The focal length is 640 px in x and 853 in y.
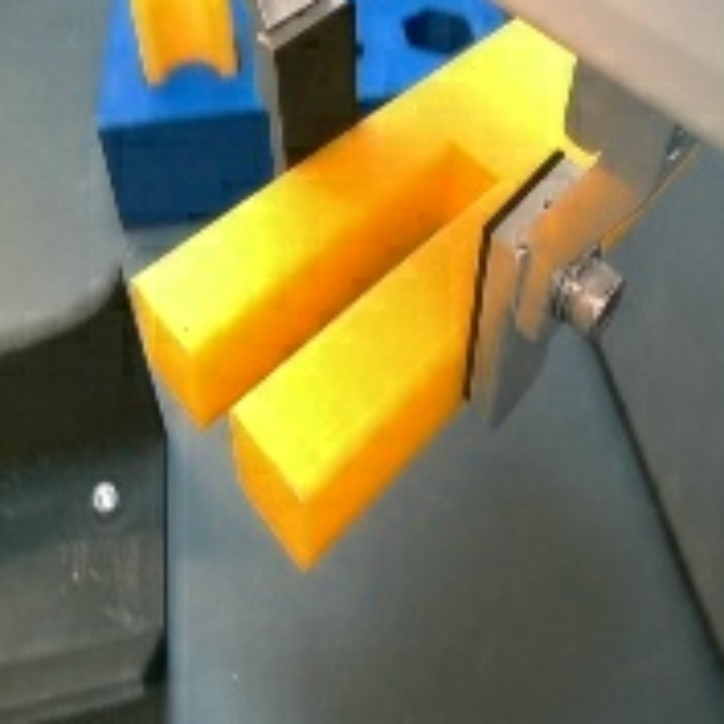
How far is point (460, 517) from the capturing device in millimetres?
268

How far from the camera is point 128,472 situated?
0.887ft

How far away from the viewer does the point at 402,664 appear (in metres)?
0.24

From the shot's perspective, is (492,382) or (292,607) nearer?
(492,382)

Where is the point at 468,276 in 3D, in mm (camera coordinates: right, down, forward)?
(22, -13, 135)

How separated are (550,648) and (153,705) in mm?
149

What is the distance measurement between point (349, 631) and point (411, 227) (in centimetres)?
13.3

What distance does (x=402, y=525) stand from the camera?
10.47 inches

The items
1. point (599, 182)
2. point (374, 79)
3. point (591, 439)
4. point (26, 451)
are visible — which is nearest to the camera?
point (599, 182)

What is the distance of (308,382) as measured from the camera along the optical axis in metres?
0.12

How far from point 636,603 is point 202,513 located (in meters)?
0.18

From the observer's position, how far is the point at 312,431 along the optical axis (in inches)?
4.49

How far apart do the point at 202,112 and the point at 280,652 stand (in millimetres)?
207

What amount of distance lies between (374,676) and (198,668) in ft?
0.22

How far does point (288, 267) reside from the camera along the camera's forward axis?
139 mm

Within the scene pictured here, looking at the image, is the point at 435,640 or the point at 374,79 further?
the point at 374,79

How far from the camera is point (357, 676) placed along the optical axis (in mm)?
233

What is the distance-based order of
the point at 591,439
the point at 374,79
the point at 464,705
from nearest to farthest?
1. the point at 464,705
2. the point at 591,439
3. the point at 374,79

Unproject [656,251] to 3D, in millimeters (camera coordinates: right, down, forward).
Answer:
(137, -39, 297)

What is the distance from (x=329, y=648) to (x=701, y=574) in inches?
5.77

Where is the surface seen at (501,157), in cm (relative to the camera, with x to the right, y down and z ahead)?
(3.4, -3.8, 15.8)

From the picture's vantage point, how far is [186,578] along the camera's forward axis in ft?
0.83

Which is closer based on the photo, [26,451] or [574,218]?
[574,218]
